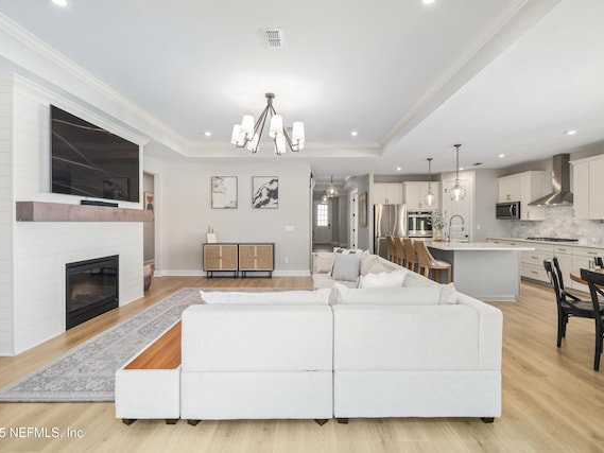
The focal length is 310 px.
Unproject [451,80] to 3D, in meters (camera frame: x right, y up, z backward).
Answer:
(1.57, 1.54, -3.22)

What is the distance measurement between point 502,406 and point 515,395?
218mm

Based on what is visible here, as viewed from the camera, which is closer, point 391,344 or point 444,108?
point 391,344

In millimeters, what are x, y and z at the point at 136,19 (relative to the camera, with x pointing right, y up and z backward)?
(-1294, 1620, -2441)

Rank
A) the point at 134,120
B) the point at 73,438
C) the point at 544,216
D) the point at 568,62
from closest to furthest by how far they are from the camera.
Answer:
the point at 73,438 → the point at 568,62 → the point at 134,120 → the point at 544,216

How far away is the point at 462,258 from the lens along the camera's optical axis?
195 inches

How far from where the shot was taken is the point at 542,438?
1.79 meters

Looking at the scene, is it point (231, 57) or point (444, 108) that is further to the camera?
point (444, 108)

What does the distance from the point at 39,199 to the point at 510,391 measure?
4.68 metres

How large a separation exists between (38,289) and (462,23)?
4.67 metres

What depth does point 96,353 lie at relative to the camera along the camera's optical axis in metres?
2.95

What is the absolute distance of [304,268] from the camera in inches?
282

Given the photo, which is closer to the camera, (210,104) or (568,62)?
(568,62)

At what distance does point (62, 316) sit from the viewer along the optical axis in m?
3.56

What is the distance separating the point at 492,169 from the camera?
7.77 m

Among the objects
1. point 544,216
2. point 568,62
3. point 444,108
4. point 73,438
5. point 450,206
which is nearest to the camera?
point 73,438

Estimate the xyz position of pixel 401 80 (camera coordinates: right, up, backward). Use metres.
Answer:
(1.12, 1.63, -3.43)

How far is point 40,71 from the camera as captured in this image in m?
2.93

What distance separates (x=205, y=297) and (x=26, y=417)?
4.58 ft

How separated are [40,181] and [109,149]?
1079 millimetres

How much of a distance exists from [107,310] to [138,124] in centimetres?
266

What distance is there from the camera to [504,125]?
4279 mm

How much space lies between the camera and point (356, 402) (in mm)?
1867
